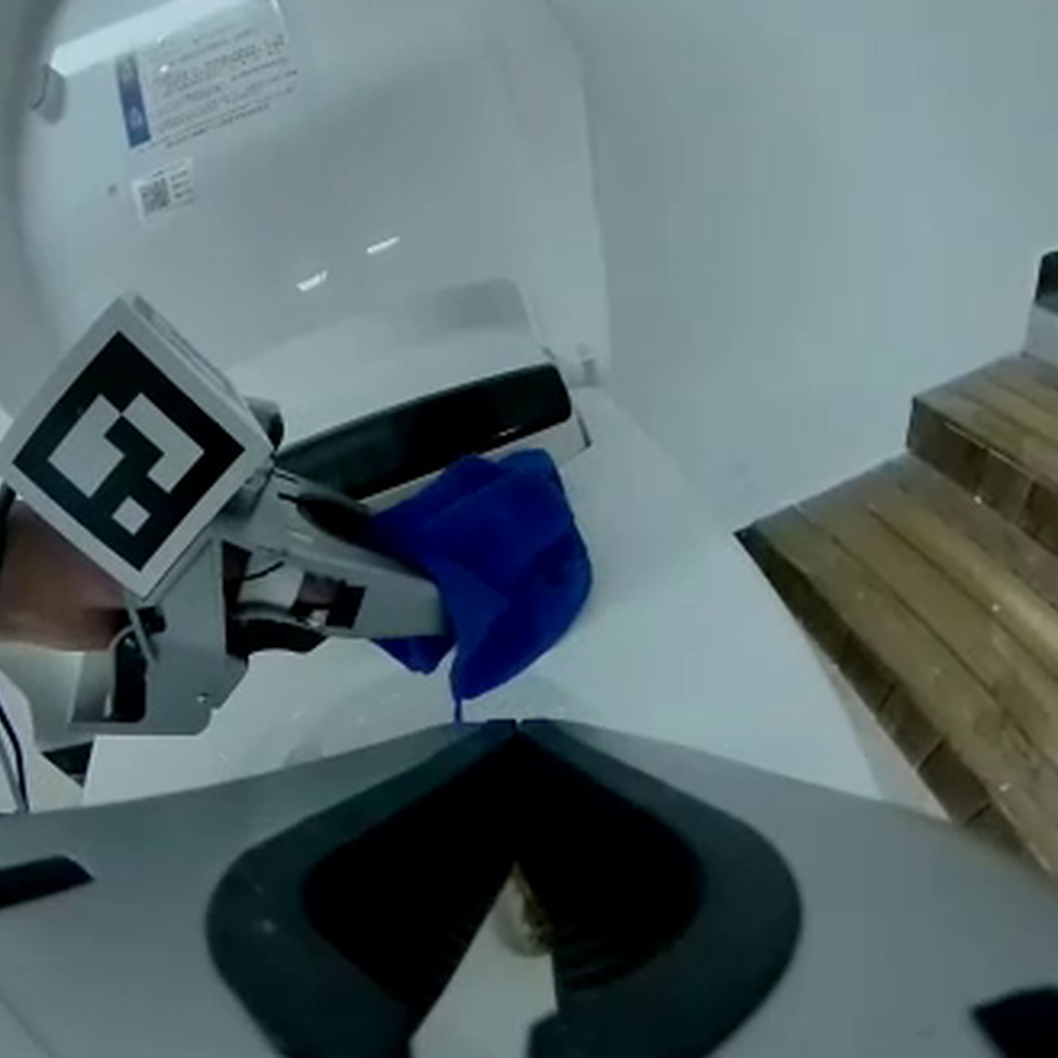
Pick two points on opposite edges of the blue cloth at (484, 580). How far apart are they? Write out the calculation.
Physical size ≈ 9.6 cm
Edge pixels: (423, 488), (538, 660)
Size in pixels = √((538 - 423)² + (660 - 488)²) = 207 px
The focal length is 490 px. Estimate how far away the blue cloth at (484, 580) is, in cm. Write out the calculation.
Distance from the camera = focal length · physical size / size in pixels = 490 · 9.6 / 207 = 22.7 cm
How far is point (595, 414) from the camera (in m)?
0.309
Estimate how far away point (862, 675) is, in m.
0.514
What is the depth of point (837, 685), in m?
0.550
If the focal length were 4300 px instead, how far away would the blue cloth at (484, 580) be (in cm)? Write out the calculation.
Distance from the camera = focal length · physical size / size in pixels = 4300 · 9.6 / 207 = 199.4 cm
